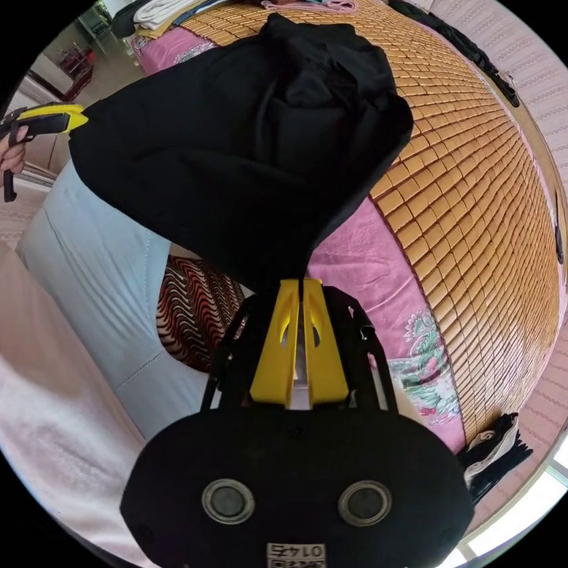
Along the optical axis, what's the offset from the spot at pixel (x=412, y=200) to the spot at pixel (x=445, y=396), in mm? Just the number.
46
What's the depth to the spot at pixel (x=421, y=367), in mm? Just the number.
256
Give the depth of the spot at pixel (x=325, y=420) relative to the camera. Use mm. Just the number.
46
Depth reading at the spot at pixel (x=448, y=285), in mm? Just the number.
234
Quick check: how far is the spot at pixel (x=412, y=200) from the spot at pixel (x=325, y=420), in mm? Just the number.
295
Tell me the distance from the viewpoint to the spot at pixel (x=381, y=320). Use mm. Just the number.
248
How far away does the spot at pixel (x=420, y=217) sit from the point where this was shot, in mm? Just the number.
224
